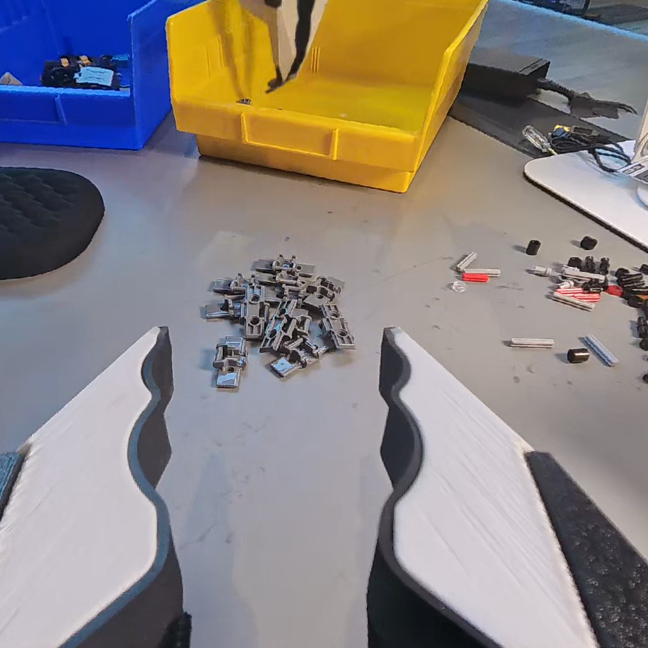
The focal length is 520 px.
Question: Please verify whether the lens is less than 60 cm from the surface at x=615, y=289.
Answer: yes

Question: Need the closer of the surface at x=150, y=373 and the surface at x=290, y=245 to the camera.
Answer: the surface at x=150, y=373

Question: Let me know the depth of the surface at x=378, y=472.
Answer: about 23.1 cm

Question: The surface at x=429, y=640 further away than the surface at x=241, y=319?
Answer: no

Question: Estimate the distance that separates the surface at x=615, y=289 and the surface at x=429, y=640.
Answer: about 33.7 cm

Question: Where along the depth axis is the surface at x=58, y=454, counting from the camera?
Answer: about 8.5 cm

